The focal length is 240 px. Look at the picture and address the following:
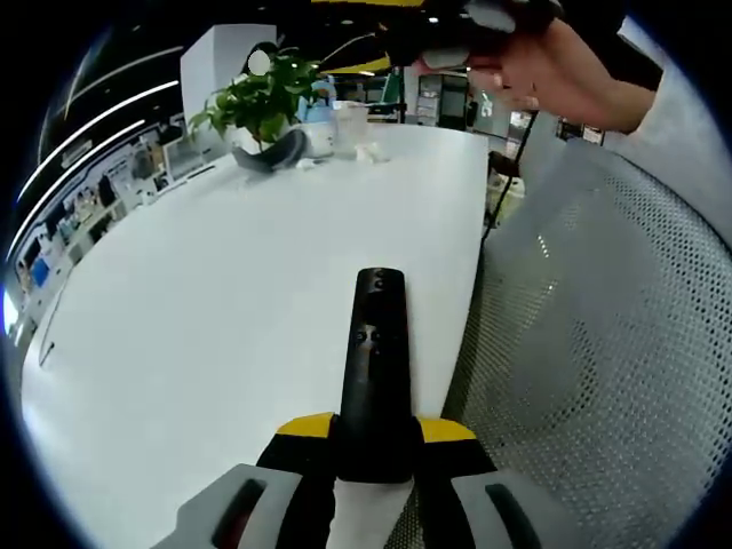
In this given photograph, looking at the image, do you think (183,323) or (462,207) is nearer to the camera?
(183,323)

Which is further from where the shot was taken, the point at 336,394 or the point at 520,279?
the point at 520,279

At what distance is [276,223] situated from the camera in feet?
0.920

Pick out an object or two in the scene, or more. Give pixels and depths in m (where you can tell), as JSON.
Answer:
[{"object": "cup", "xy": [349, 124], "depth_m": 0.418}, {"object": "potted plant", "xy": [262, 103], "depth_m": 0.381}, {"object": "mesh chair", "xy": [595, 343]}]

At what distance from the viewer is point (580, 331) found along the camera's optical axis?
0.314 feet

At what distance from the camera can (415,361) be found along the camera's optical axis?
14.9 cm

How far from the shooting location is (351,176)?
39.5 centimetres

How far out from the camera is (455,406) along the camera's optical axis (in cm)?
13.7

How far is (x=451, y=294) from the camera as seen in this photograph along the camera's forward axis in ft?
0.626

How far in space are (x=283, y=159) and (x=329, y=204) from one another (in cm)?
28.8

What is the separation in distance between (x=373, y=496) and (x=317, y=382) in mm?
77

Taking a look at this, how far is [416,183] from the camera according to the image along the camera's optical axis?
36.9cm

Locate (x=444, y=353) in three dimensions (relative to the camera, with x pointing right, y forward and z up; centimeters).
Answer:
(4.3, 15.2, -4.0)

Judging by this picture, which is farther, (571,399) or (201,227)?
(201,227)

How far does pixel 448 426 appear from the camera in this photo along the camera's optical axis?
8.9 cm

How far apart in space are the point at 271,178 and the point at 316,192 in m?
0.164

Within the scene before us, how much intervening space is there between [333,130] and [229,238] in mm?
356

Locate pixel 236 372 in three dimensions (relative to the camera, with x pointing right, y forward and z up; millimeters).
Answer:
(-99, 140, -54)
